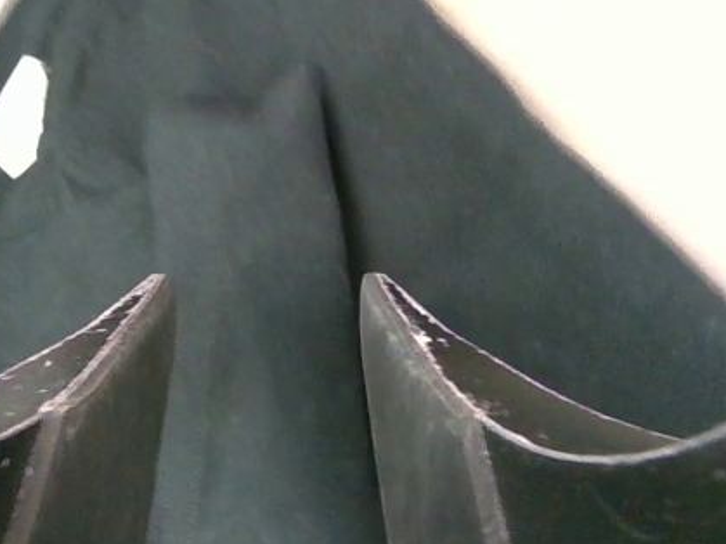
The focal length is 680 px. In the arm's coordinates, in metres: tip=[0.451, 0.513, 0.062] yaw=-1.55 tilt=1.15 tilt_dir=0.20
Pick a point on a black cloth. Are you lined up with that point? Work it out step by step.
Black cloth: at (271, 129)
Where the gripper would land if lowered straight down: (305, 298)
Offset right in the image ~ -0.008 m
Offset up in the image ~ 0.045 m
Image right, in the arm's axes = (cos(yaw), sin(yaw)) = (cos(-1.55), sin(-1.55)) = (0.021, -1.000)
Image up, in the arm's axes = (-sin(yaw), cos(yaw)) = (1.000, 0.021)
Move = offset right * image right + offset up * image up = -0.008 * (0.021, -1.000) + 0.045 * (1.000, 0.021) = (0.045, 0.009) m
Goal = tip + move = (0.451, 0.513) + (0.045, 0.009) = (0.496, 0.522) m
Length of the move = sqrt(0.045**2 + 0.009**2) = 0.046 m
Lined up (within 0.02 m)? 0.046 >= 0.02, so no
